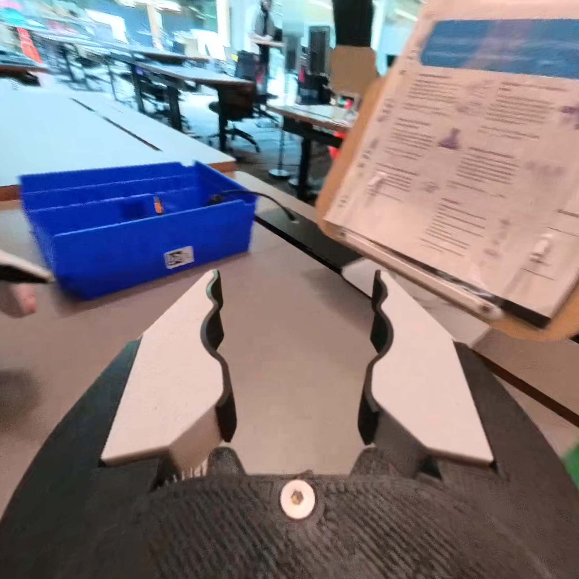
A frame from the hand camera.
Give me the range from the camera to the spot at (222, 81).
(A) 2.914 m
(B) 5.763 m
A

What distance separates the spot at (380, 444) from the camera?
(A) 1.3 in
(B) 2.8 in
B

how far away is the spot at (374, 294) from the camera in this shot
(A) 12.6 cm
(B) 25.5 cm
A

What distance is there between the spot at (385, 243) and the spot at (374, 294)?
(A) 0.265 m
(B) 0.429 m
A

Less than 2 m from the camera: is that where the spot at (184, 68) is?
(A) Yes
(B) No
B

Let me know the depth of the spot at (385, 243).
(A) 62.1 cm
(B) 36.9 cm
B

